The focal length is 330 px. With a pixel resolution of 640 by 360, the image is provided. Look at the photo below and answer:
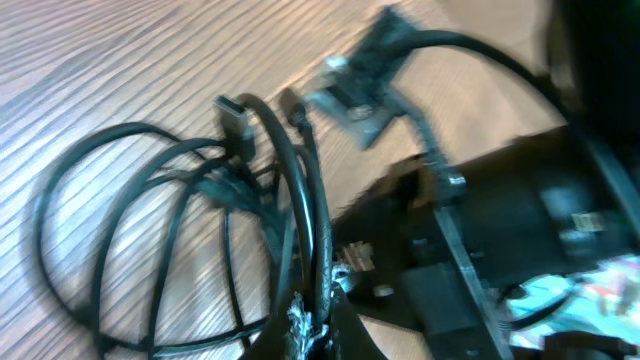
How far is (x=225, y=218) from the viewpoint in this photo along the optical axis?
0.923 feet

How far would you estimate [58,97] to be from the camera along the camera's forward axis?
0.238 meters

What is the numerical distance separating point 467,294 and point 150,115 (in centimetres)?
26.8

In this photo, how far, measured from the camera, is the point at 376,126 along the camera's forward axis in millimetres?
132

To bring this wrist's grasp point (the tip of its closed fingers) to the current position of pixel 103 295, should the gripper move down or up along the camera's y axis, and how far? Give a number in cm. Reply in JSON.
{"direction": "down", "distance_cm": 4.5}

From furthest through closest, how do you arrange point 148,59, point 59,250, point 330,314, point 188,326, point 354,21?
point 354,21
point 148,59
point 188,326
point 59,250
point 330,314

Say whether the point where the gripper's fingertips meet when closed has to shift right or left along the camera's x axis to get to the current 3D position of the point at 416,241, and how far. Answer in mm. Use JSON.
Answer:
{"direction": "right", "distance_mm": 35}

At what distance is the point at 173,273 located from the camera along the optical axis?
9.82 inches

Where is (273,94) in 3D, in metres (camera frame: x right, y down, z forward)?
(-0.051, -0.093, 0.350)

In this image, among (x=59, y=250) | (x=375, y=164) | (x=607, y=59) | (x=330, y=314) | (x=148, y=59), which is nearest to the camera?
(x=330, y=314)

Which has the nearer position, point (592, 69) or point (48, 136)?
point (592, 69)

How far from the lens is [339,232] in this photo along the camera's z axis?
15.3cm

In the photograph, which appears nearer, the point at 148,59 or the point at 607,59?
the point at 607,59

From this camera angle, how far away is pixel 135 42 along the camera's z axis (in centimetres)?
28.0

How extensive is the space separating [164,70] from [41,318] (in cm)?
20.7

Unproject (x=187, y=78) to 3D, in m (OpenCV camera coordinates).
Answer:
(-0.123, -0.094, 0.299)

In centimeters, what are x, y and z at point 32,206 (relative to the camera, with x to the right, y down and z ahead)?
(-19.1, 1.7, 21.3)

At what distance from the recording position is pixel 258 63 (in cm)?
34.9

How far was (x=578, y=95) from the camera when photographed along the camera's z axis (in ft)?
0.350

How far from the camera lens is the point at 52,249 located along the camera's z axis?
0.697ft

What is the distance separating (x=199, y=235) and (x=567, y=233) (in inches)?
9.59

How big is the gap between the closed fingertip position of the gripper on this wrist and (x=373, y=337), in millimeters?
280

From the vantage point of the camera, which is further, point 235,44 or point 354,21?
point 354,21

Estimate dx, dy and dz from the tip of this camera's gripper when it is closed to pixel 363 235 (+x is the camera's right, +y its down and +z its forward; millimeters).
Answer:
(20, -9, 51)

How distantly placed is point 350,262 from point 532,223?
3.02 inches

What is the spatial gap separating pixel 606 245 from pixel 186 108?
11.68 inches

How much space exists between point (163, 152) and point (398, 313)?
0.701ft
